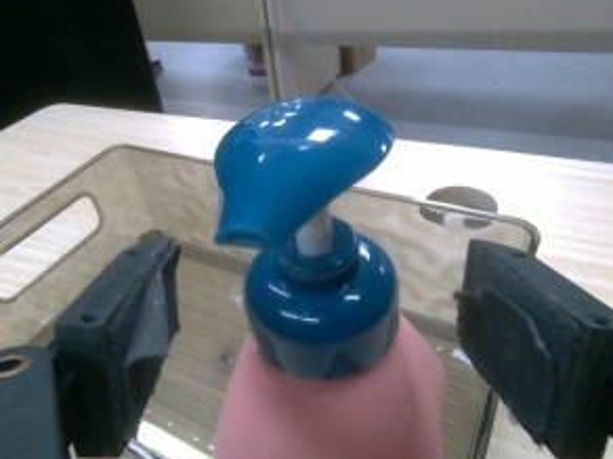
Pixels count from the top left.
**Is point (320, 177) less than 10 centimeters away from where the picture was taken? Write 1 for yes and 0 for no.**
1

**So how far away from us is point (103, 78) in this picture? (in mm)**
That's 1359 millimeters.

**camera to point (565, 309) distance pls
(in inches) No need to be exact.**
The depth is 3 inches.

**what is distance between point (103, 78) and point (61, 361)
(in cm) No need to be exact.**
It's about 150 centimeters.

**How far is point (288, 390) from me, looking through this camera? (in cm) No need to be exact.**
I'd say 11 centimeters.

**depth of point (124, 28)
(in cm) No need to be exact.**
Roughly 125 centimeters from the viewpoint.

